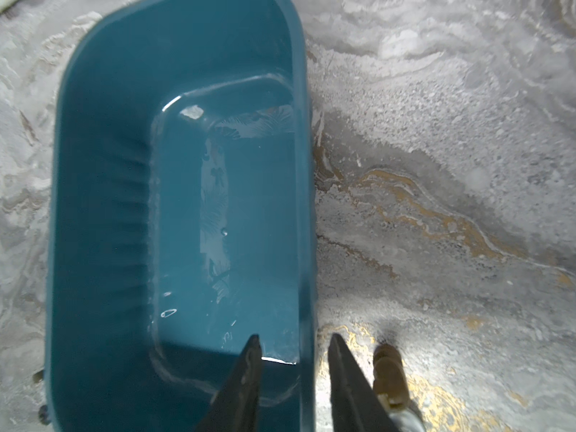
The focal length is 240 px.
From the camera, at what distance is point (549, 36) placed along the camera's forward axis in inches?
5.02

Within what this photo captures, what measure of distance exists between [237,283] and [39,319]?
0.751 feet

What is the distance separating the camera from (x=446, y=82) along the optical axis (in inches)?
5.64

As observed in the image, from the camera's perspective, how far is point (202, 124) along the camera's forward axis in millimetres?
193

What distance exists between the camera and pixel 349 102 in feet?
0.532

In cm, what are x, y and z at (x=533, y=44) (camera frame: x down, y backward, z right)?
(-9.1, -13.0, 14.0)

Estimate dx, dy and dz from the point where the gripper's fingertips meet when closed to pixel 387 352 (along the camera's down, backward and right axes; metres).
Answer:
(0.025, -0.043, 0.054)

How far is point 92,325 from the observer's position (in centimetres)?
17.1

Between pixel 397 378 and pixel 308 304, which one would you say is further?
pixel 397 378

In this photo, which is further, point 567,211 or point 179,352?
point 179,352

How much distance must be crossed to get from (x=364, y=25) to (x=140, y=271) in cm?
24.0

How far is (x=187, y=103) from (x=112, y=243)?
0.377 ft

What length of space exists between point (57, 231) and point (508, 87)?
28.1 centimetres

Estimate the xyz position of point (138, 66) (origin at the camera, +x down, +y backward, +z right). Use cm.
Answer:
(-9.8, -17.2, -10.5)

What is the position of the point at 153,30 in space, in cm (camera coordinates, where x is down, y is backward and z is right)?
(-10.7, -15.0, -8.3)

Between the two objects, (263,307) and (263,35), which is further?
(263,307)

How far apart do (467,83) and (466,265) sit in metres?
0.101

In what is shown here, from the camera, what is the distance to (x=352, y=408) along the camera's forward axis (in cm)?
6.6

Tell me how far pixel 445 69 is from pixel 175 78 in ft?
0.622

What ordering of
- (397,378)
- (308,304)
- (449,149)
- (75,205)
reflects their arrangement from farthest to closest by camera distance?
(75,205)
(449,149)
(397,378)
(308,304)

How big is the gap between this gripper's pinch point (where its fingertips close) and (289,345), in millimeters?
75

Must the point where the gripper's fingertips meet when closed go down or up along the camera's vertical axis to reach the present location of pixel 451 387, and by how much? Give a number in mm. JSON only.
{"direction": "down", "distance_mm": 41}

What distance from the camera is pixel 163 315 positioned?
0.198 m

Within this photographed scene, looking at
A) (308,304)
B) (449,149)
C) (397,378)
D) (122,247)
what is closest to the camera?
(308,304)

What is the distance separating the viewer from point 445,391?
134 millimetres

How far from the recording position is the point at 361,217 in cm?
15.5

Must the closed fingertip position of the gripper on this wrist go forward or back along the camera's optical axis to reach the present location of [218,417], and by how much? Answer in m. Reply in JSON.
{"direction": "back", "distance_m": 0.036}
